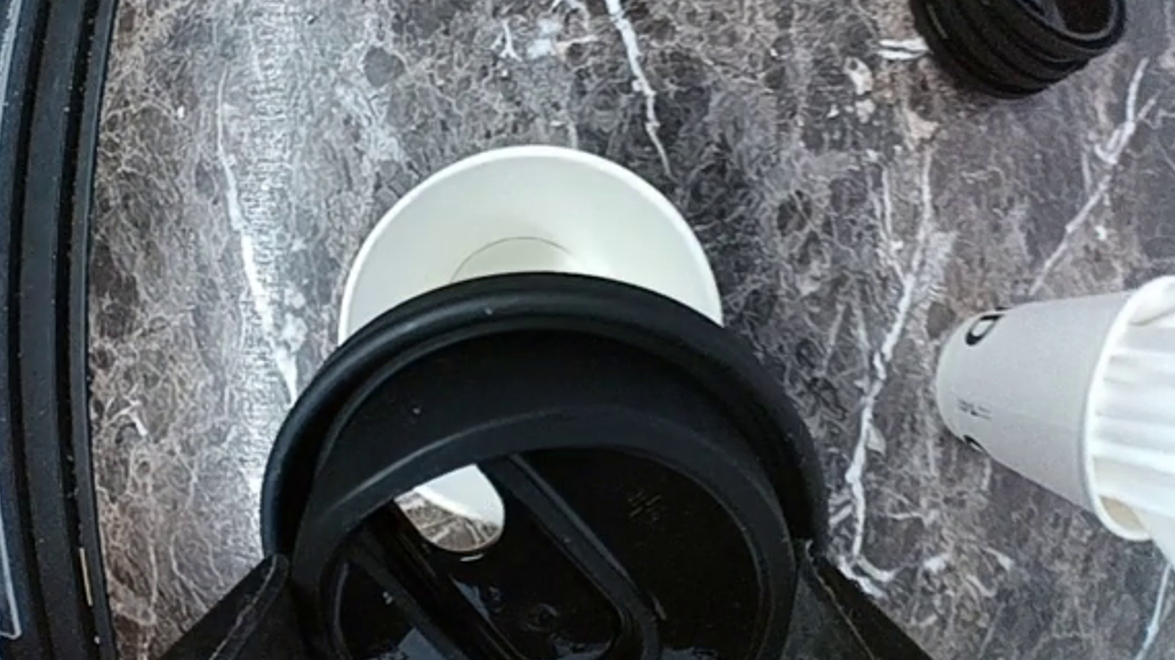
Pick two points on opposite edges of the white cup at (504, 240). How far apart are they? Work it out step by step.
Physical size ≈ 7.4 cm
Opposite edges: (361, 248), (688, 230)
Size in pixels = √((688 - 361)² + (248 - 230)²) = 327 px
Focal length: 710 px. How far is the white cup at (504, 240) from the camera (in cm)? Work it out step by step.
Depth = focal length × physical size / size in pixels = 710 × 7.4 / 327 = 16.1 cm
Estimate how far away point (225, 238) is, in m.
0.264
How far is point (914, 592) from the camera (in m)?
0.265
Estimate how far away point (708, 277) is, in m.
0.159
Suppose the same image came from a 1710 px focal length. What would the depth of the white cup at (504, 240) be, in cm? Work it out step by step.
Depth = focal length × physical size / size in pixels = 1710 × 7.4 / 327 = 38.7 cm
